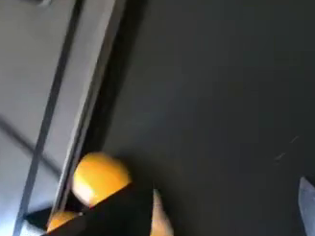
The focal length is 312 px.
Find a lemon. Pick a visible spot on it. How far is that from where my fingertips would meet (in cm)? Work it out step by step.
Where the fingertips would meet: pixel (228, 189), depth: about 11.0 cm
Lemon: pixel (100, 178), depth: about 36.4 cm
Ahead = object depth - fingertip depth = 36.4 - 11.0 = 25.4 cm
Right of the fingertips: about -12.6 cm
Down from the fingertips: about 3.2 cm
Straight-line distance = sqrt(ahead^2 + right^2 + down^2) = sqrt(25.4^2 + (-12.6)^2 + 3.2^2) = 28.5 cm
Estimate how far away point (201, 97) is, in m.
0.337
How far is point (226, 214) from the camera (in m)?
0.336
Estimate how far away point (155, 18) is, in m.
0.356
